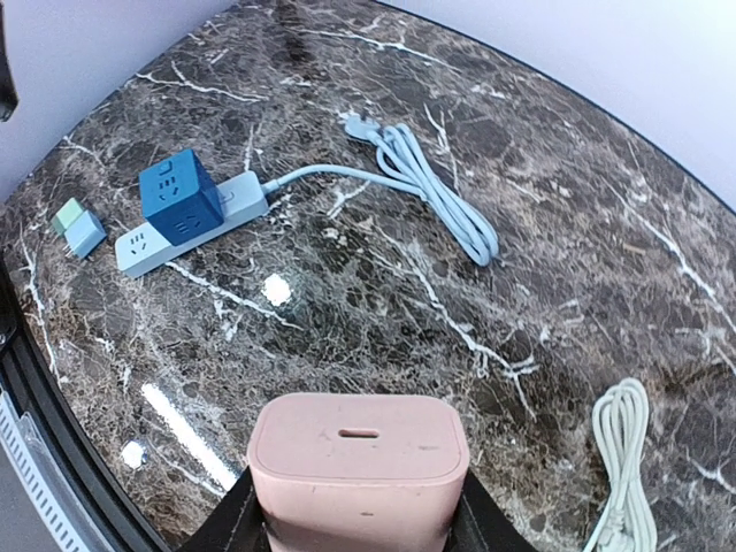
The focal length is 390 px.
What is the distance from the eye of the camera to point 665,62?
33.2 centimetres

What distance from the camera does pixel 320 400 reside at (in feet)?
0.27

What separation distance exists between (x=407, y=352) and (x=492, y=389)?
81 millimetres

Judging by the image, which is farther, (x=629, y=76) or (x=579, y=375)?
(x=629, y=76)

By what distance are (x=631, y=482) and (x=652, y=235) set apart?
0.873ft

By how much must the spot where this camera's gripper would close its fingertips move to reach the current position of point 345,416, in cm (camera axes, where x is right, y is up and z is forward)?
(-0.3, 2.3, -1.6)

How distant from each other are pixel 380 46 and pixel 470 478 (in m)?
0.56

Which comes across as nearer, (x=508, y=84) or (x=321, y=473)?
(x=321, y=473)

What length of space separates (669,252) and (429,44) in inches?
16.51

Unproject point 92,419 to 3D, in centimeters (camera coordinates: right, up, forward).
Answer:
(-27.3, -14.7, 32.6)

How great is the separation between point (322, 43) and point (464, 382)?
0.49 metres

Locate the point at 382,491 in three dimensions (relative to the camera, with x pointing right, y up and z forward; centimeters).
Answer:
(0.4, -3.8, 6.2)

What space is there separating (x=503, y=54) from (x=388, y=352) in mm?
450

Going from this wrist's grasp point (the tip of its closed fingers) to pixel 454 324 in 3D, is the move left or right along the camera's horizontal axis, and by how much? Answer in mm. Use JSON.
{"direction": "right", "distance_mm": 86}

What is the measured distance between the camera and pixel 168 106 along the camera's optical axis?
488 mm

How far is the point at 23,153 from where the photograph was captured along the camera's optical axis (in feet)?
1.57

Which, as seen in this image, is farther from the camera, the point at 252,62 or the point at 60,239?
the point at 252,62

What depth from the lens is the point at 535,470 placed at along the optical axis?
28.4 centimetres

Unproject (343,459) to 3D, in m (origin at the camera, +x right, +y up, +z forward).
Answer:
(-0.003, -0.033, 0.067)

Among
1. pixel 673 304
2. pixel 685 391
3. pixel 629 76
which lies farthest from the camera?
pixel 629 76

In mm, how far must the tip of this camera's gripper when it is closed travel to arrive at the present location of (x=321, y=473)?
35

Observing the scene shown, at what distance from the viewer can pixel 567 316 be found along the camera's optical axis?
1.090 feet

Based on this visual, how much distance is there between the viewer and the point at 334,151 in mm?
424

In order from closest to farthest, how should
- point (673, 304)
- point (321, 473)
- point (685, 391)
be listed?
1. point (321, 473)
2. point (685, 391)
3. point (673, 304)

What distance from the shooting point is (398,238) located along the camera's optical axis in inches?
14.79

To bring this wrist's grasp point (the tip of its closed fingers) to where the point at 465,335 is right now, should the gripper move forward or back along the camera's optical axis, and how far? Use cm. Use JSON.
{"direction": "forward", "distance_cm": 24.2}

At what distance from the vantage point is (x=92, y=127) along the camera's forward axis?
497mm
